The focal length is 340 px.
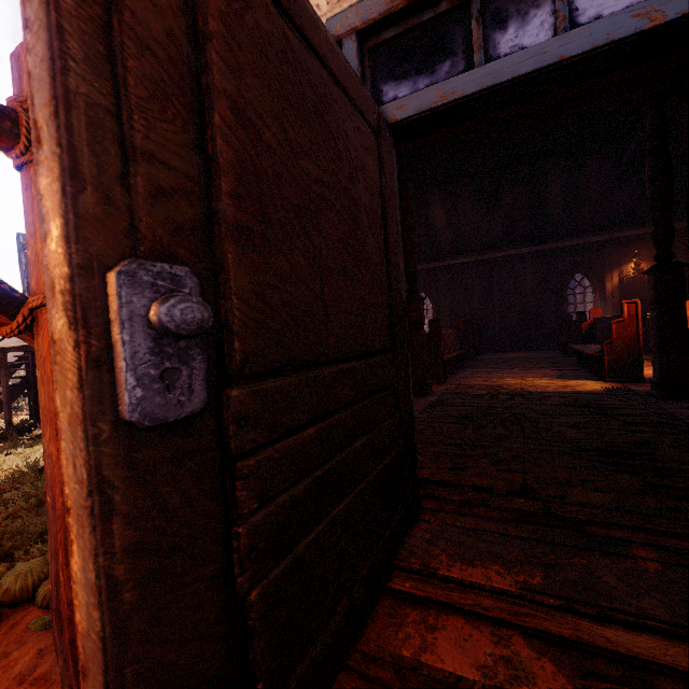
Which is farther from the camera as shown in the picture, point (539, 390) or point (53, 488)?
point (539, 390)

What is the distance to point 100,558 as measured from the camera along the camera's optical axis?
51cm

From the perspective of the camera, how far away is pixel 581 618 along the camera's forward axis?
4.07 feet

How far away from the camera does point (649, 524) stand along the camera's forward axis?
1720mm

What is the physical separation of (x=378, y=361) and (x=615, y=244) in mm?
15173

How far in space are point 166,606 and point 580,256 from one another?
1598cm

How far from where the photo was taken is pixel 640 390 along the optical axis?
4945mm

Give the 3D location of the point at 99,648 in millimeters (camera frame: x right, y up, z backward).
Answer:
(-369, -459, -520)

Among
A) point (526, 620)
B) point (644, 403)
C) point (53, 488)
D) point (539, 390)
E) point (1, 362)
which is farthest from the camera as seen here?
point (1, 362)

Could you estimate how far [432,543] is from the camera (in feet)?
5.40

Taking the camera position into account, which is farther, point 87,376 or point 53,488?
point 53,488

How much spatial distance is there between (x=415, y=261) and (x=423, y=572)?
5.05m

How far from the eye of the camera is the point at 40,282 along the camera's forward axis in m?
1.54

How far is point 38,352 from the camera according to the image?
5.15 feet

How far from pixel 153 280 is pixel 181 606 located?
0.58 metres

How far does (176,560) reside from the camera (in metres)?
0.62

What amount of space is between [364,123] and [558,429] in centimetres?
319

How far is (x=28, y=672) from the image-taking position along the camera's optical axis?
2217 mm

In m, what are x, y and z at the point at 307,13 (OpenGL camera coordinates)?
(-0.12, 1.10, -1.15)

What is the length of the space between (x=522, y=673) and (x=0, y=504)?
22.2 feet

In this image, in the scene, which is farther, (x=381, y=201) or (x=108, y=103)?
(x=381, y=201)

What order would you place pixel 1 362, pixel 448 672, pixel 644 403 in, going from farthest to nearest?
1. pixel 1 362
2. pixel 644 403
3. pixel 448 672

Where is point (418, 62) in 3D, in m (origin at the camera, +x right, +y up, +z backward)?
(0.90, 3.43, -4.20)
